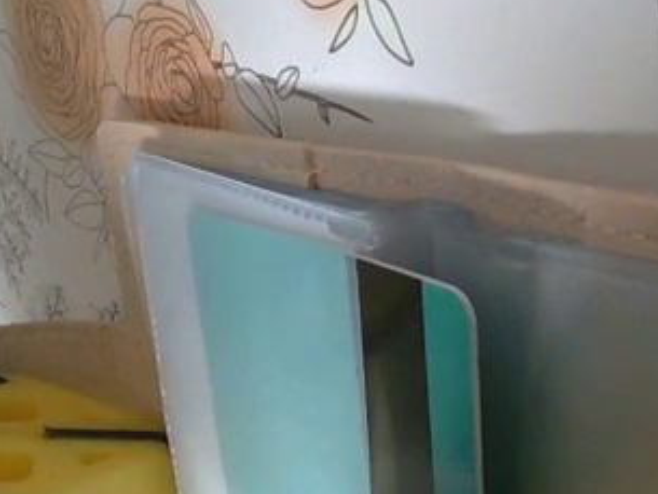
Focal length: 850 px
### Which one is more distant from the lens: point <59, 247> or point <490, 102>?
point <59, 247>

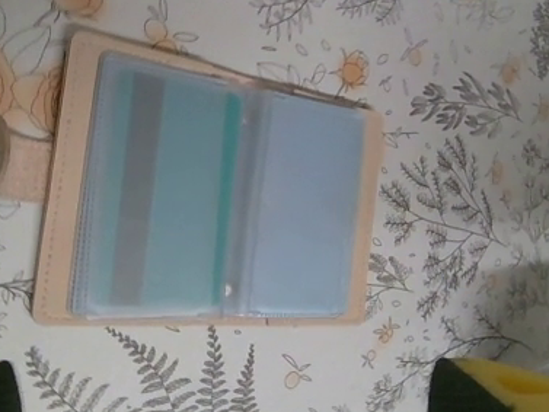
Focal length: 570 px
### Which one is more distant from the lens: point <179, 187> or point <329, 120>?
point <329, 120>

